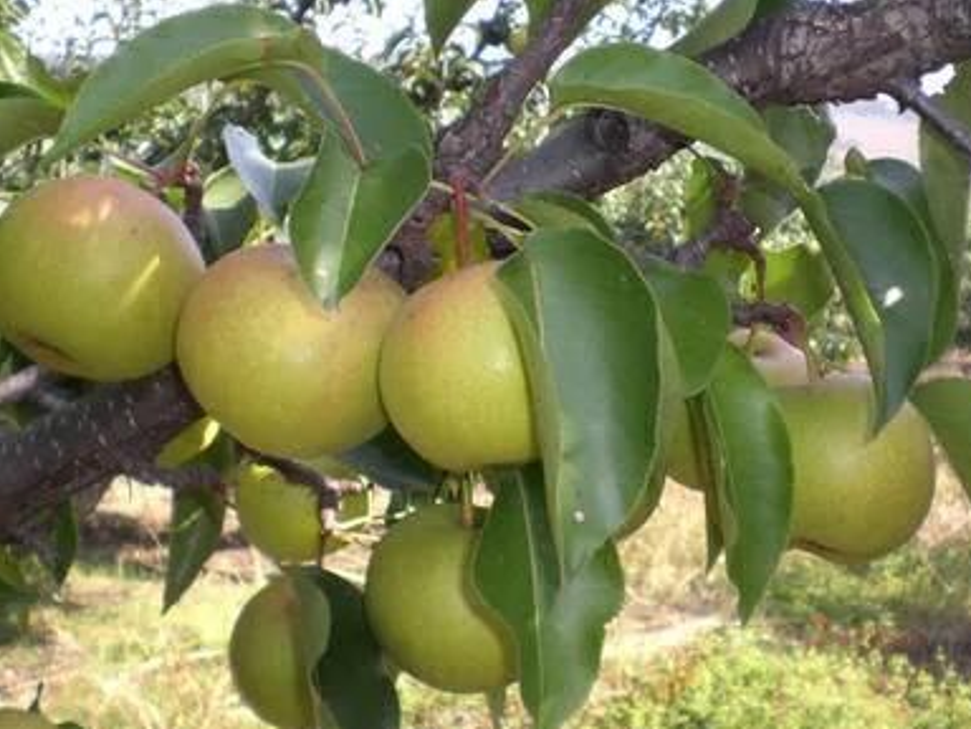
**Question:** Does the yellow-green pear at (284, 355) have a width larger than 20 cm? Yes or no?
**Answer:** no

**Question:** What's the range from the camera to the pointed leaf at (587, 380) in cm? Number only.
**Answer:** 67.5

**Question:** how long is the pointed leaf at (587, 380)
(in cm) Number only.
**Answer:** 9.4

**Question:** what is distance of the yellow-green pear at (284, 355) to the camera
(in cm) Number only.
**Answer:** 72.8

